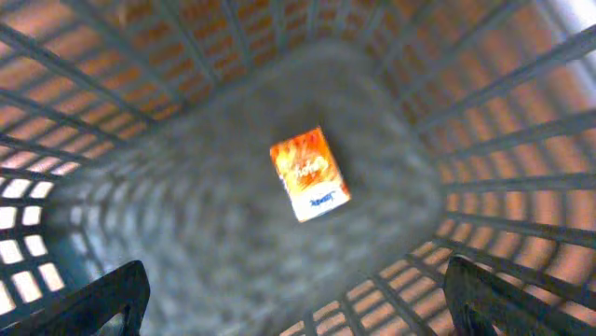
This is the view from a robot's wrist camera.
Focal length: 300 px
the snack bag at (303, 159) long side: 73 mm
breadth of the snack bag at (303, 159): 51 mm
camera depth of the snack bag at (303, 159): 277 mm
